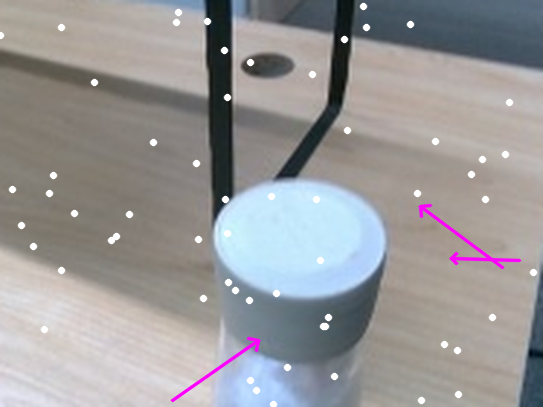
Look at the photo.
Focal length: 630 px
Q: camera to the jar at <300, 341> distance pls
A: 19.6 centimetres
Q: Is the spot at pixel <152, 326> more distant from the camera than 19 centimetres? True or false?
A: true
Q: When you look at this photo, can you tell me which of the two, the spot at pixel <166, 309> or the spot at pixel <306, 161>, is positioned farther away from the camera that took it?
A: the spot at pixel <306, 161>
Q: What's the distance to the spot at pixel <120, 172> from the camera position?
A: 44.0 centimetres
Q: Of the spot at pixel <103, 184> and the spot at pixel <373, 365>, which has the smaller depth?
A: the spot at pixel <373, 365>
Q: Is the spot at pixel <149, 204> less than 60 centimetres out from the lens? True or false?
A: true
